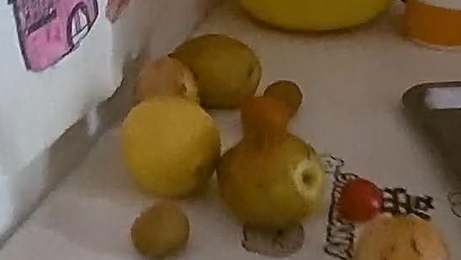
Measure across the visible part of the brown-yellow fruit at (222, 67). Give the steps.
Physical size ≈ 4.8 cm
Opposite edges: (196, 84), (251, 49)
Size in pixels = sqrt((251 - 196)^2 + (84 - 49)^2) = 65 px
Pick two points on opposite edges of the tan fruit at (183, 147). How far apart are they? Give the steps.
Physical size ≈ 5.4 cm
Opposite edges: (122, 147), (219, 147)
Size in pixels = 219 - 122 = 97 px
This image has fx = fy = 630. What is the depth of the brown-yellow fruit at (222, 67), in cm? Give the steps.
Distance from the camera = focal length * physical size / size in pixels = 630 * 4.8 / 65 = 46.5 cm
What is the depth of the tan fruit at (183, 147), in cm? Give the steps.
Distance from the camera = focal length * physical size / size in pixels = 630 * 5.4 / 97 = 35.1 cm
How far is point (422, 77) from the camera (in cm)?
53.5
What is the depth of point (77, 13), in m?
0.34
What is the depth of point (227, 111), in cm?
45.9
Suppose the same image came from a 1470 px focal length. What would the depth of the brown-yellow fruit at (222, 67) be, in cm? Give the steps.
Distance from the camera = focal length * physical size / size in pixels = 1470 * 4.8 / 65 = 108.6 cm
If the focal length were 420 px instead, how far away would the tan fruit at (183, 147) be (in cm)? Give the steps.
Distance from the camera = focal length * physical size / size in pixels = 420 * 5.4 / 97 = 23.4 cm
